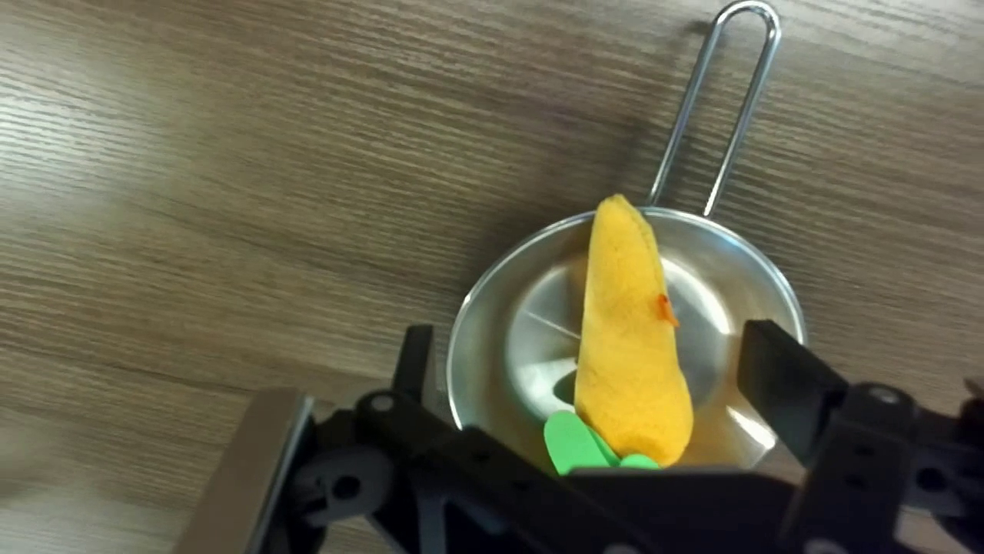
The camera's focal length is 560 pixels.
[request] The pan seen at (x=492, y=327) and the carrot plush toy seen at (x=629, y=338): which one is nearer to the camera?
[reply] Closer: the carrot plush toy
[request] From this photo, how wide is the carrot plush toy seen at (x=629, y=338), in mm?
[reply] That'd be about 35 mm.
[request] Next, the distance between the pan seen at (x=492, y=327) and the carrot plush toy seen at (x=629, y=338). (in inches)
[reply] The distance is about 2.3 in.
